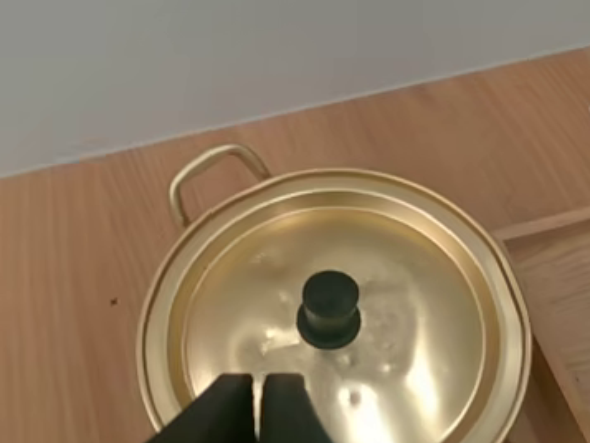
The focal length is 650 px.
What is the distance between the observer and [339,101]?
0.461 metres

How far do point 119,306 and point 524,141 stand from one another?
28.2 cm

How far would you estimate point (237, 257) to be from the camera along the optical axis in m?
0.307

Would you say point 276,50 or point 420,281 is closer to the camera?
point 420,281

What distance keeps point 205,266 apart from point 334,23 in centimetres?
19.0

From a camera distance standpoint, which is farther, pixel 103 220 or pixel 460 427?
pixel 103 220

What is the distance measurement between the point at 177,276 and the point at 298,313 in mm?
61

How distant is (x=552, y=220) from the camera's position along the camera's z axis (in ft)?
1.187

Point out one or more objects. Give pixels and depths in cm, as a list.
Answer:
- pot (336, 394): 26.0 cm
- knob (329, 308): 25.6 cm

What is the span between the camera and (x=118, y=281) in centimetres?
38.7

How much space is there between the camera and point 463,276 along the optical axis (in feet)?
0.962

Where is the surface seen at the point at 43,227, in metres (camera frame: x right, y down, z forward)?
(-0.158, 0.004, 0.414)

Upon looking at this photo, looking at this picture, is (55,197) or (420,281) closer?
(420,281)

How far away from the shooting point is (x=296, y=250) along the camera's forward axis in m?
0.306

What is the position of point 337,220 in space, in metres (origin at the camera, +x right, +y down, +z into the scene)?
(0.021, 0.000, 0.316)

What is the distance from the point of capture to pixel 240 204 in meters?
0.320

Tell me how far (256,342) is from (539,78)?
12.26 inches

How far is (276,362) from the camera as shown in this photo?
0.270 m
